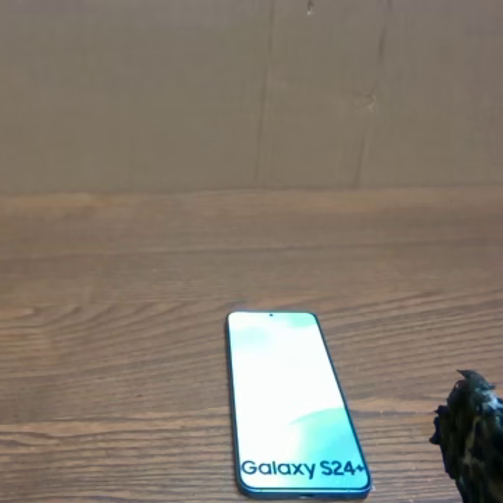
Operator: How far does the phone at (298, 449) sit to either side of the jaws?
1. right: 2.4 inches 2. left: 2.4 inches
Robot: 1.
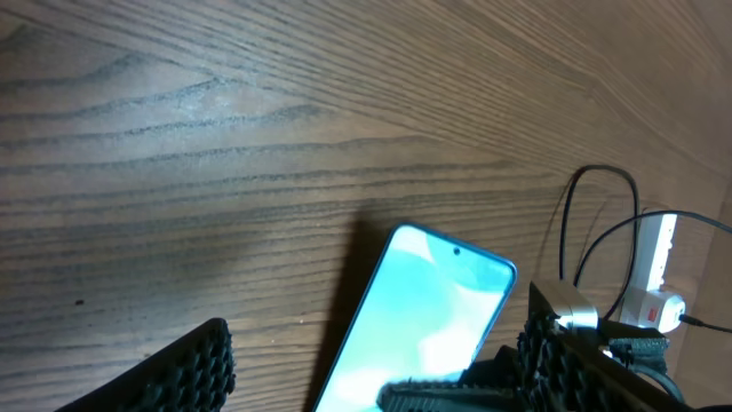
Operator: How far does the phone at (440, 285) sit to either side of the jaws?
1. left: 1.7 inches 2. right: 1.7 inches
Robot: 2.
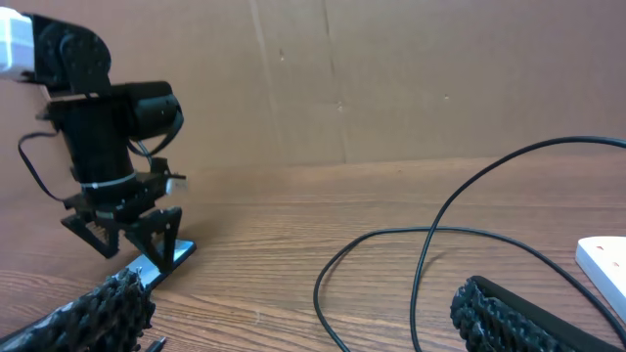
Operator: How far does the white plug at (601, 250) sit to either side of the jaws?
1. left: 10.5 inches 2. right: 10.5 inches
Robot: 2.
